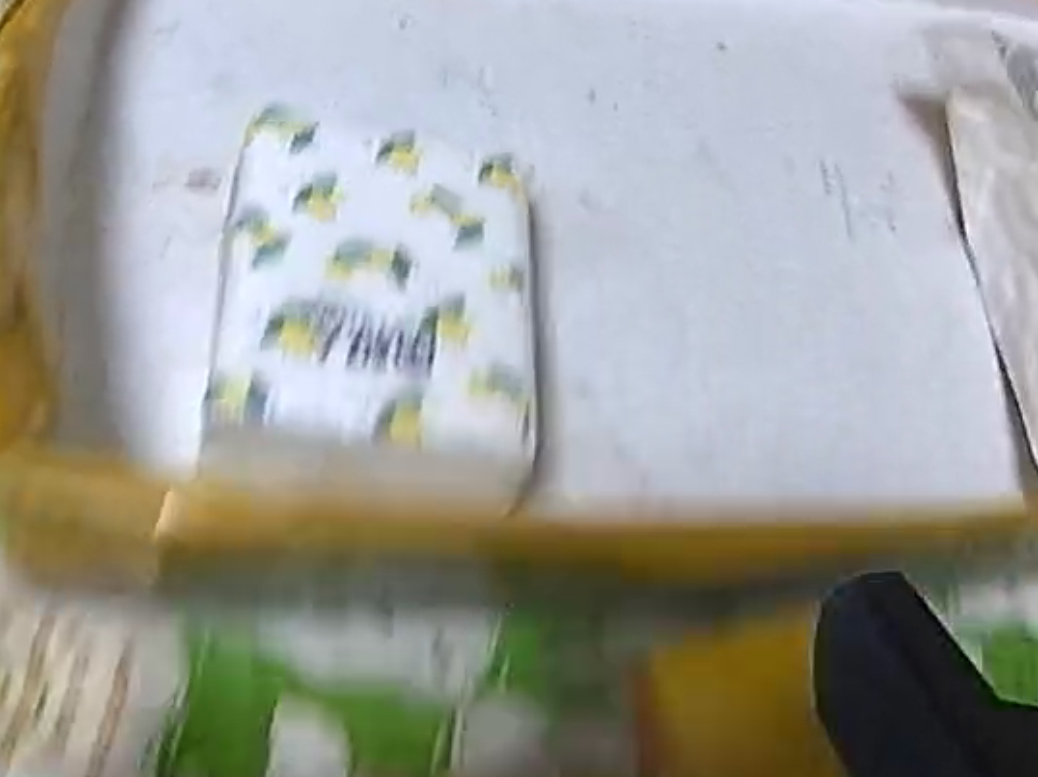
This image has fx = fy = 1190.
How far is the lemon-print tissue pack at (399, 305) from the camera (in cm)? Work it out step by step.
Physical size ≈ 5.5 cm
Edges: (221, 284), (535, 321)
Size in pixels = √((535 − 221)² + (321 − 284)²) = 316 px
Distance = focal length × physical size ÷ size in pixels = 1190 × 5.5 ÷ 316 = 20.7 cm
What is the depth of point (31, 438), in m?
0.16
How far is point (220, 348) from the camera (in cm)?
19.1
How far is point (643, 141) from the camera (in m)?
0.27
